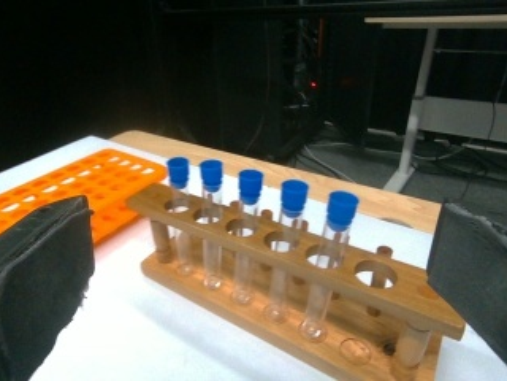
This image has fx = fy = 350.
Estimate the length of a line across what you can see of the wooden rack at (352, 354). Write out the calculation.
True size ≈ 22.8 cm
Opposite edges: (155, 250), (439, 341)
Size in pixels = √((439 - 155)² + (341 - 250)²) = 298 px
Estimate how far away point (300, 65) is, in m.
1.982
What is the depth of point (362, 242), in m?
0.348
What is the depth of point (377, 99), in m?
2.064
